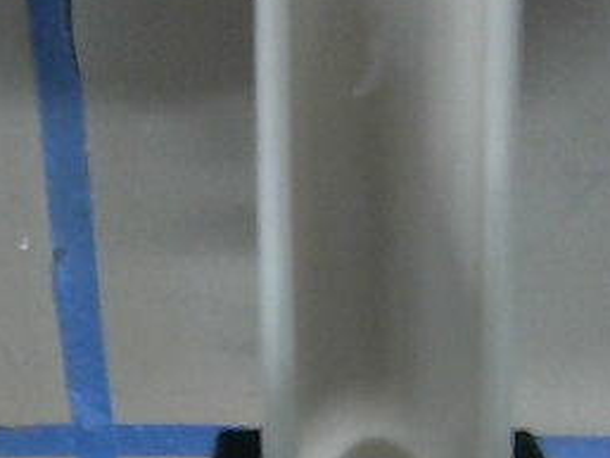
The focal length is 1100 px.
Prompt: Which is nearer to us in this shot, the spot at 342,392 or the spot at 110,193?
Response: the spot at 342,392

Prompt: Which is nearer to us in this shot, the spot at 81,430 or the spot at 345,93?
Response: the spot at 345,93

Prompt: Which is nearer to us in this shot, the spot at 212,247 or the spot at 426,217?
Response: the spot at 426,217

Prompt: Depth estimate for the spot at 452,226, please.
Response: approximately 178 millimetres

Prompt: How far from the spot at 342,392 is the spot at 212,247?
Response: approximately 79 millimetres

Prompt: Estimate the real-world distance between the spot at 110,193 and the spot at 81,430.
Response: approximately 63 millimetres

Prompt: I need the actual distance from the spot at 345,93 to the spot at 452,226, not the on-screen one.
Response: approximately 28 millimetres

